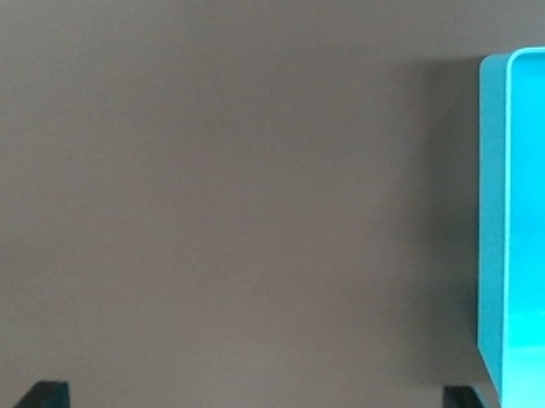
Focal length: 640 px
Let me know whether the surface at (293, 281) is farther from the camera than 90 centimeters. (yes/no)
No.

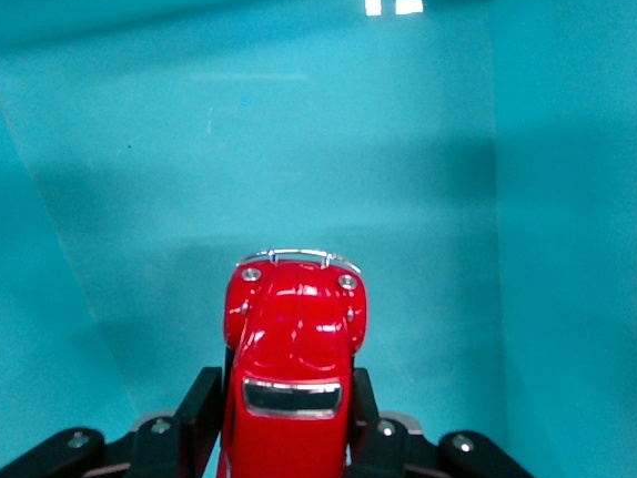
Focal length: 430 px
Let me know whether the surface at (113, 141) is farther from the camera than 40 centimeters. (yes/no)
No.

